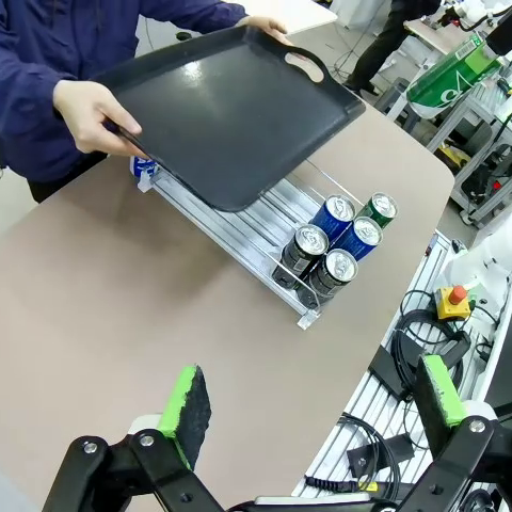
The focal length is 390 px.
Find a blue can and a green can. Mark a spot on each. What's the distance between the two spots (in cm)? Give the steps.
Blue can: pixel (336, 213), depth ≈ 57.2 cm
Green can: pixel (381, 208), depth ≈ 61.3 cm
Difference in the image plane ≈ 8.2 cm
Depth difference = 61.3 - 57.2 = 4.1 cm
Total distance = √(difference in the image plane² + depth difference²) = √(8.2² + 4.1²) = 9.2 cm
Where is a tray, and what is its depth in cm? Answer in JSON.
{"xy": [232, 116], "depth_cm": 54.8}
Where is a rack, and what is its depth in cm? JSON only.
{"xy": [255, 234], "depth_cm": 67.0}
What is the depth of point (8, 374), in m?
0.422
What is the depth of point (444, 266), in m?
1.039
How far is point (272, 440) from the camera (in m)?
0.515
